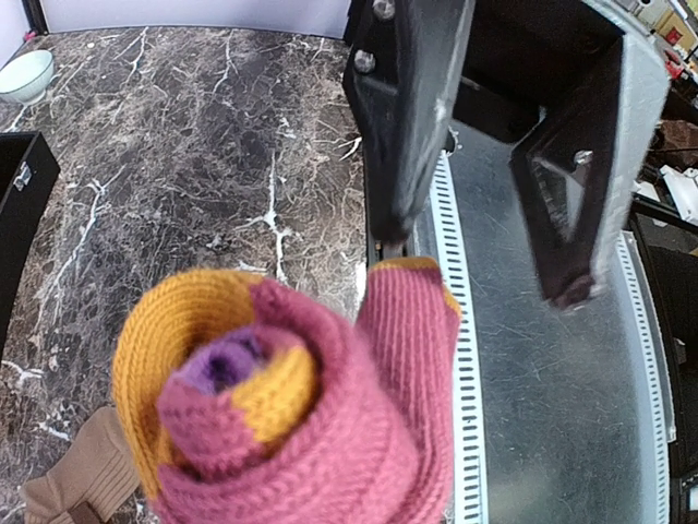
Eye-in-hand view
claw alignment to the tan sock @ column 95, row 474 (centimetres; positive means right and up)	-23.1, -19.8
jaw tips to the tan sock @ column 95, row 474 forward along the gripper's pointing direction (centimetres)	9.3
